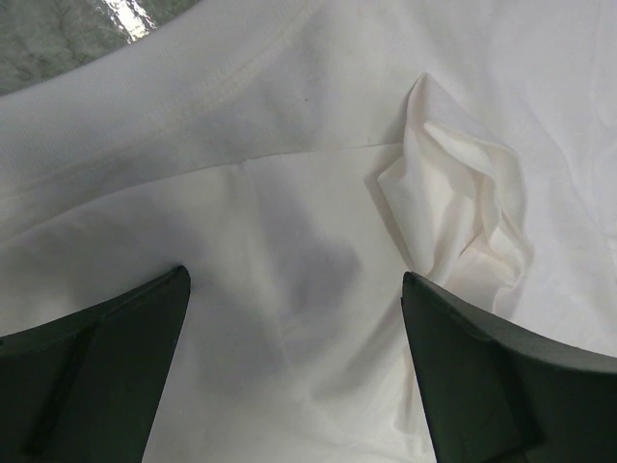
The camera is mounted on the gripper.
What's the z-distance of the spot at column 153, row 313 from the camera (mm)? 119 millimeters
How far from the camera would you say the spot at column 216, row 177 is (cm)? 14.5 centimeters
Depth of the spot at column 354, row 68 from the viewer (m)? 0.155 meters
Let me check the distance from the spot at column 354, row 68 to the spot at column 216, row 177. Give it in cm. 7.2 centimeters
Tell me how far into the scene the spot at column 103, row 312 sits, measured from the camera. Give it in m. 0.098 meters
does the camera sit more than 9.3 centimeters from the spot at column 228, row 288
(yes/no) yes
